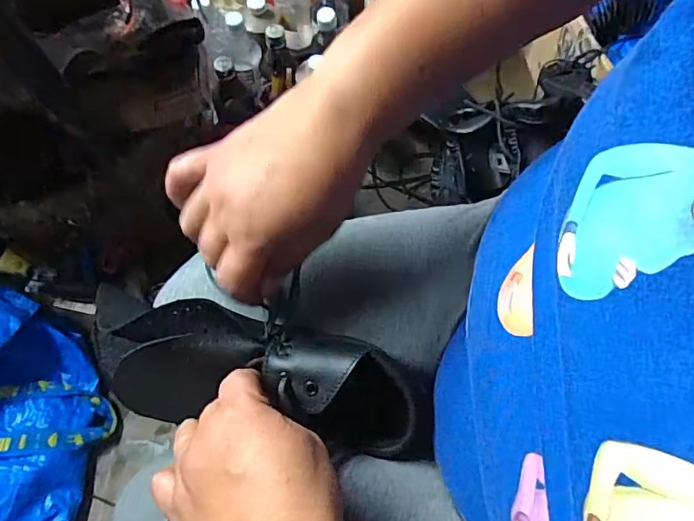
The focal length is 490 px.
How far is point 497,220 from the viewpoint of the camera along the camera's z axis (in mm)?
275

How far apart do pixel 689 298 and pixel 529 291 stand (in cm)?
8.1

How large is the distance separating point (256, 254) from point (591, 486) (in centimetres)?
18.7

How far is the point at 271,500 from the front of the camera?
22.4 centimetres

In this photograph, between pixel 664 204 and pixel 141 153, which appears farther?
pixel 141 153

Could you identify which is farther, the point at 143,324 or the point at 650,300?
the point at 143,324

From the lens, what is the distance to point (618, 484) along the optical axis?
14.9cm

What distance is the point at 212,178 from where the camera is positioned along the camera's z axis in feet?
0.914

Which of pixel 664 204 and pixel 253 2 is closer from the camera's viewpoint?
pixel 664 204

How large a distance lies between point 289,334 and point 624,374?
0.684 feet

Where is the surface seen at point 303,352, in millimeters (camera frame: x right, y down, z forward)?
(-27, 58, 312)

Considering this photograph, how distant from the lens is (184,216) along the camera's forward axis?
29.2 cm

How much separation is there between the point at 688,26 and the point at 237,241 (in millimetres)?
210

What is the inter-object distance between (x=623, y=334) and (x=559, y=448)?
5.1cm

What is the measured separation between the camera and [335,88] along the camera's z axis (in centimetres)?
24.8

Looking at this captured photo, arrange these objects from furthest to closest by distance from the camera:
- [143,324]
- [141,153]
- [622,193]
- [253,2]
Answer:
[253,2] → [141,153] → [143,324] → [622,193]

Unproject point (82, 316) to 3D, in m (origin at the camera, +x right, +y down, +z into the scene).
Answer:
(-0.423, 0.089, 0.788)

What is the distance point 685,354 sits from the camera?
0.145m

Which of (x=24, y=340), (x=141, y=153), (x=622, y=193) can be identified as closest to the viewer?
(x=622, y=193)

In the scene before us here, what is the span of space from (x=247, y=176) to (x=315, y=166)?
0.038m

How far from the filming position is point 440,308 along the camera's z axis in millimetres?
340

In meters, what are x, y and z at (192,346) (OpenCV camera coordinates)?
(-0.097, 0.054, 0.309)

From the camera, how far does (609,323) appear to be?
16.3 cm
